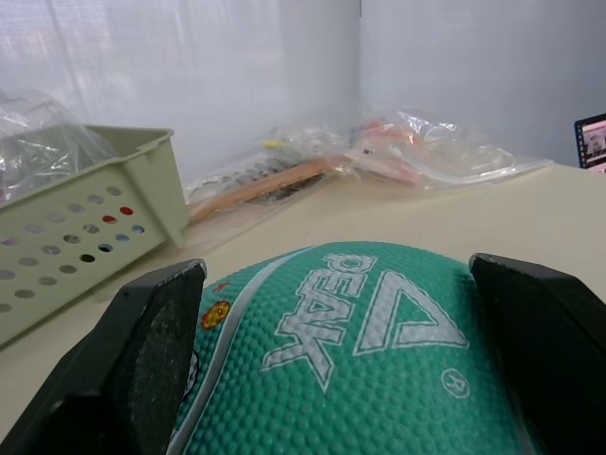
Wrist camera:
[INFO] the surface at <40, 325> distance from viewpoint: 34.0 cm
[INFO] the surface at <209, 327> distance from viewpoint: 9.4 cm
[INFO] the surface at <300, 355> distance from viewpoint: 7.5 cm
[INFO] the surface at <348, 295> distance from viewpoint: 8.9 cm
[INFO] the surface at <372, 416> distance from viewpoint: 6.5 cm
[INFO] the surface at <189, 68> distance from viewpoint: 71.4 cm
